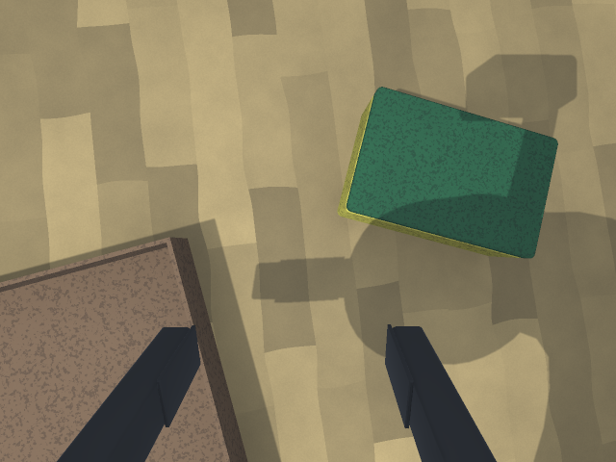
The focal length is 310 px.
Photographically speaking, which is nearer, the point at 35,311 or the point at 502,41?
the point at 35,311

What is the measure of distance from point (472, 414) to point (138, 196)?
0.234 meters

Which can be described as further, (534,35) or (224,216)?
(534,35)

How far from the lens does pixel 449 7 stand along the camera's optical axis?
0.196 meters

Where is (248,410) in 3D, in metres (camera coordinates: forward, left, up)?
(0.175, 0.033, -0.102)

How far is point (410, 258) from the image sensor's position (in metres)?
0.187

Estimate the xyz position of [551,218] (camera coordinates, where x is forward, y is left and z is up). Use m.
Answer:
(0.195, -0.153, 0.008)

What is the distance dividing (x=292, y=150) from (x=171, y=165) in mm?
70

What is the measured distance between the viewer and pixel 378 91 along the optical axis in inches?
6.11

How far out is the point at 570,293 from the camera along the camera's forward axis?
0.635ft

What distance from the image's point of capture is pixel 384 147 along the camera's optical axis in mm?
154

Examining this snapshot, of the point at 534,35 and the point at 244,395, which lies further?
the point at 534,35

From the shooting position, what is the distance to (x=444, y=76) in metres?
0.193

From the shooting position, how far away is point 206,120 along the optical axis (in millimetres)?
181

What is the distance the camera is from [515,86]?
7.75 inches

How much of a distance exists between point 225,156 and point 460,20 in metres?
0.171

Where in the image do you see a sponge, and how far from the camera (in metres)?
[449,176], 0.156 metres

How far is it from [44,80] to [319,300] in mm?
199
